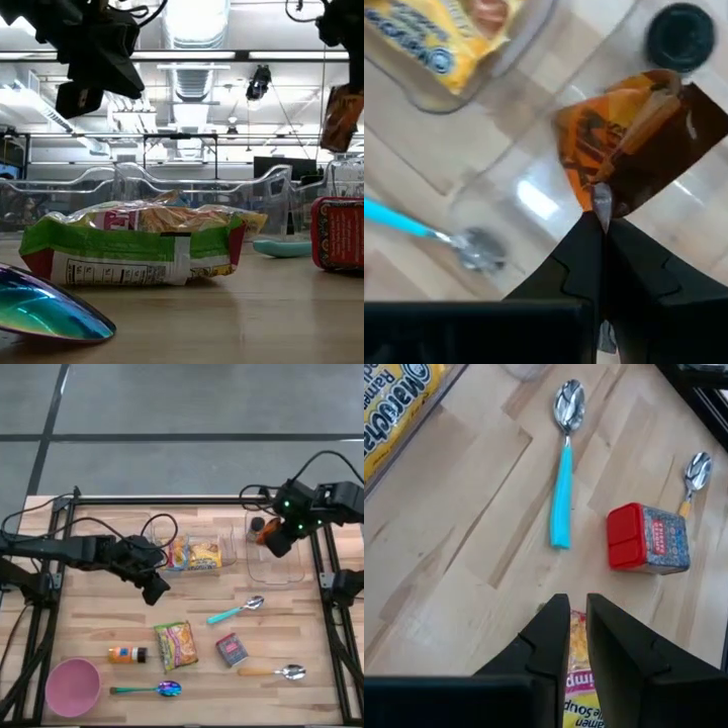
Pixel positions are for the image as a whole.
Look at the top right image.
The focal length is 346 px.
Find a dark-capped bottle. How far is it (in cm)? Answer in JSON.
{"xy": [682, 32], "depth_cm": 21.6}
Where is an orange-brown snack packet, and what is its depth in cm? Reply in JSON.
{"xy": [645, 143], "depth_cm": 9.8}
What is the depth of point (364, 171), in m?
0.346
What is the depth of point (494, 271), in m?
0.342
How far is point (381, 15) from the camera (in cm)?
29.1
